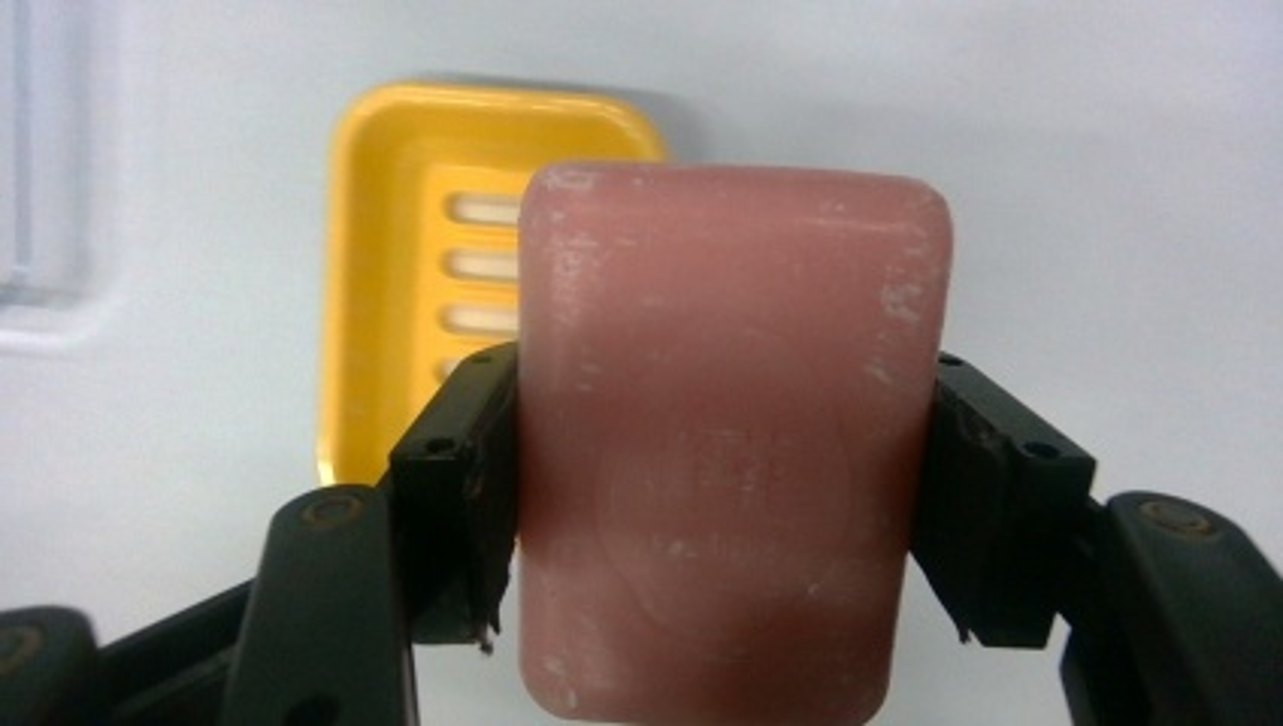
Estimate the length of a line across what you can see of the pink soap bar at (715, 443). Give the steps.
True size ≈ 5.0 cm
Edges: (521, 443), (921, 443)
Size in pixels = 921 - 521 = 400 px
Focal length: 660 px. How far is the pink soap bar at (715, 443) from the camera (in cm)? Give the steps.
Depth = focal length × true size / size in pixels = 660 × 5.0 / 400 = 8.2 cm
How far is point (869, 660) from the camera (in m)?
0.084
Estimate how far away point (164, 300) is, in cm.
22.1
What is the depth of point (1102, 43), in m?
0.211
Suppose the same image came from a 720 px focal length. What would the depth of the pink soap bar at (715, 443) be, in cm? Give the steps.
Depth = focal length × true size / size in pixels = 720 × 5.0 / 400 = 9.0 cm
